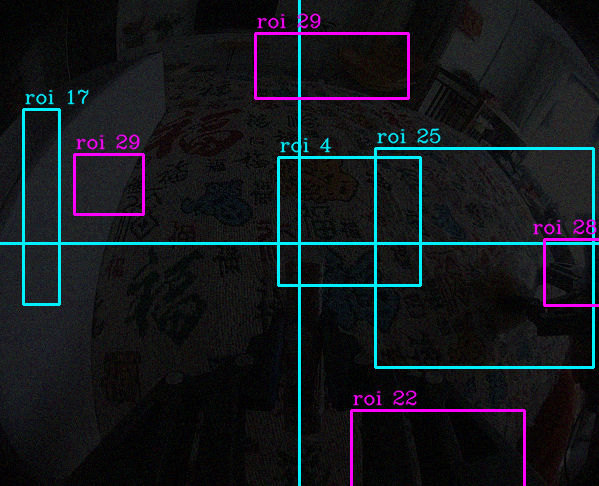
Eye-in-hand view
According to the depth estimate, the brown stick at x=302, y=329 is 10.4 cm from the camera.
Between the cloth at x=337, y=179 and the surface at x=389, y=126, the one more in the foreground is the cloth at x=337, y=179.
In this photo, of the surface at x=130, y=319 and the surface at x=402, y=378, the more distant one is the surface at x=130, y=319.
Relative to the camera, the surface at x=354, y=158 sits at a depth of 26.1 cm.
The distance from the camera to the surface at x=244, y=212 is 18.4 cm.
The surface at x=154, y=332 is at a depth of 12.1 cm.
